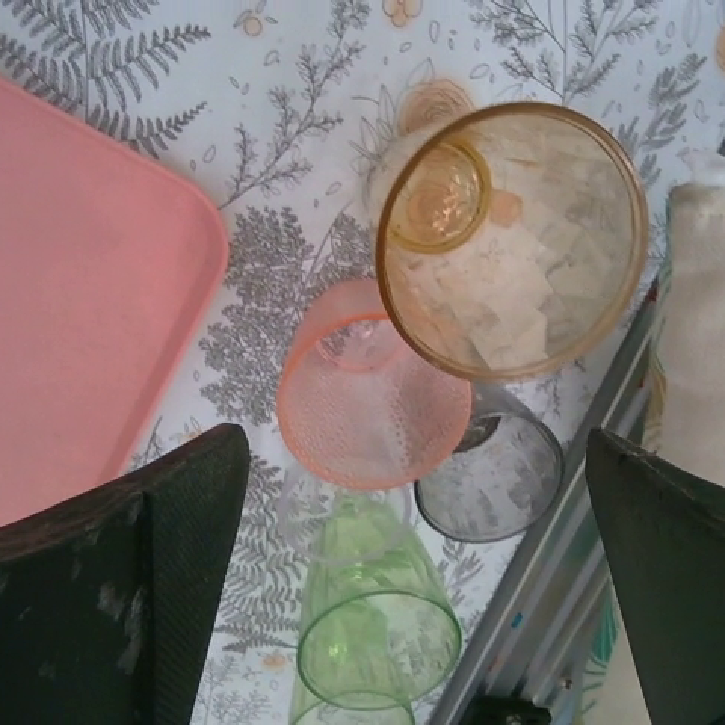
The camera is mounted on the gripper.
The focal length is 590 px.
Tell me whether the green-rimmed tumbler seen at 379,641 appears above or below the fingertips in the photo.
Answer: Below.
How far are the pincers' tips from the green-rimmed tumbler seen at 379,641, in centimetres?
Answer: 19.2 cm.
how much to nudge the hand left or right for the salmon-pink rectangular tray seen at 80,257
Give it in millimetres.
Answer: Left by 160 mm.
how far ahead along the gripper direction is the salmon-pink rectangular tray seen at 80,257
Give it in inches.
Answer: 5.4 in.
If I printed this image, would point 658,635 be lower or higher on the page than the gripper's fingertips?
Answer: Lower.
